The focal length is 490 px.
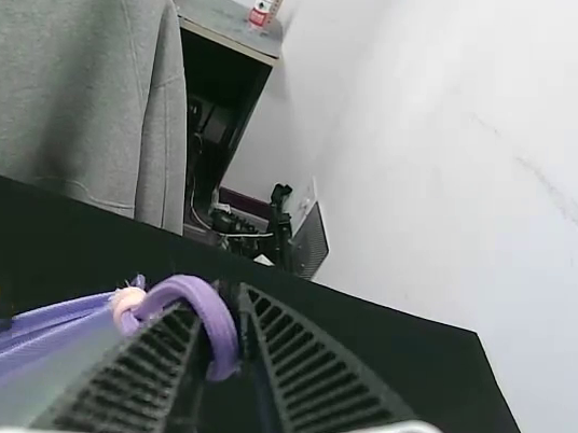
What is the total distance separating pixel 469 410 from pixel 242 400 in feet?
1.01

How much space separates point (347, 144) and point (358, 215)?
1.146ft

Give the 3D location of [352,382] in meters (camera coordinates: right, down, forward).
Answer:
(0.012, 0.031, 0.093)

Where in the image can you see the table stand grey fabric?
(44, 86)

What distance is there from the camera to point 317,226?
1585mm

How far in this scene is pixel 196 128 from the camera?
2001mm

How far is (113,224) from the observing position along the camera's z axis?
1.911ft

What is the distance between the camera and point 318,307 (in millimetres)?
632

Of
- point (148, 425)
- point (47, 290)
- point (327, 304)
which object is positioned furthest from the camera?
point (327, 304)

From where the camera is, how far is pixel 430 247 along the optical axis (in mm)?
973

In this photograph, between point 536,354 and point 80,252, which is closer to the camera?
point 80,252

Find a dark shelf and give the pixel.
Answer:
(217, 98)

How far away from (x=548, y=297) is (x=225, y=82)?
149.2cm

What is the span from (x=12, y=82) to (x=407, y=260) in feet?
2.57

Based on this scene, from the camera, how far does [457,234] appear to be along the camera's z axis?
91.0cm

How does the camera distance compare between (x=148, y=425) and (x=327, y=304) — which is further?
(x=327, y=304)

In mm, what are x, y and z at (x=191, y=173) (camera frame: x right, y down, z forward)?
(-416, -182, 2046)

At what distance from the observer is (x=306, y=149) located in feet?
6.36

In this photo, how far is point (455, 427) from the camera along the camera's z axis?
575mm
